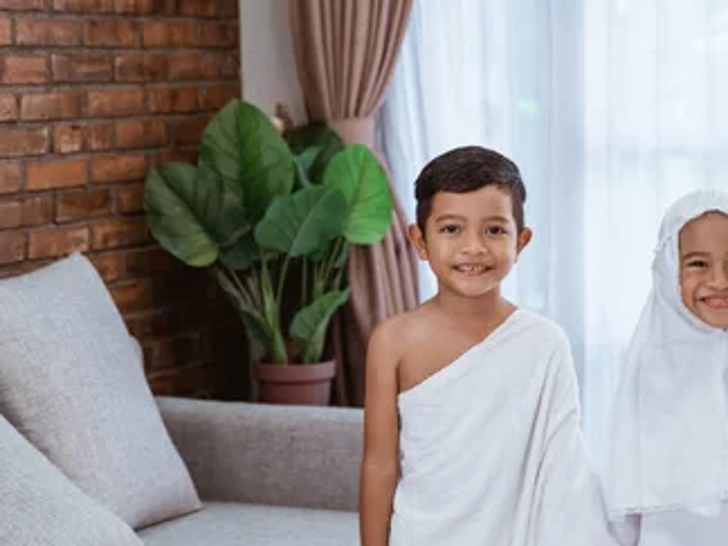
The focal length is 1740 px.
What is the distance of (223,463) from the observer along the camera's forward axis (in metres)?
3.81

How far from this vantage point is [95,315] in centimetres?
359

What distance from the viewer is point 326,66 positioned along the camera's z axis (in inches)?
178

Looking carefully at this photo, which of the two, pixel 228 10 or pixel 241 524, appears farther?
pixel 228 10

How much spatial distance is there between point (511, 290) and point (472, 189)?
78.7 inches

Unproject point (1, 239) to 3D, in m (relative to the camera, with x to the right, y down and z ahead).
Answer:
(-0.78, -0.07, 3.77)

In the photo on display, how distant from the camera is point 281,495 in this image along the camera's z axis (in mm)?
3749

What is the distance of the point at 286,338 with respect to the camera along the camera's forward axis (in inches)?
176

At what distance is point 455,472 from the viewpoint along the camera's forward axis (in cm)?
245

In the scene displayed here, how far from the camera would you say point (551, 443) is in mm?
2478

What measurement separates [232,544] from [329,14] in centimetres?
166

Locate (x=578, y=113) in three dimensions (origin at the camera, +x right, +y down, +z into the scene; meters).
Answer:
(0.53, -0.39, 4.28)

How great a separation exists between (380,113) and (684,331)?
2.24 metres

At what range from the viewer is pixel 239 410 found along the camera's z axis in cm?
383

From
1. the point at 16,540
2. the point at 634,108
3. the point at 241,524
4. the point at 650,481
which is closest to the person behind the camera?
the point at 650,481

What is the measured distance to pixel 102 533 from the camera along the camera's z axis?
3058 millimetres

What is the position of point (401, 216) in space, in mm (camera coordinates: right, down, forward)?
(95, -144, 4480)

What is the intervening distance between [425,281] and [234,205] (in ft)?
2.25

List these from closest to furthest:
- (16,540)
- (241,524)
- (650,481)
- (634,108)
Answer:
(650,481)
(16,540)
(241,524)
(634,108)

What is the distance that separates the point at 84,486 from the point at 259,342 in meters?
1.16

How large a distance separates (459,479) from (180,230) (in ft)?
5.86
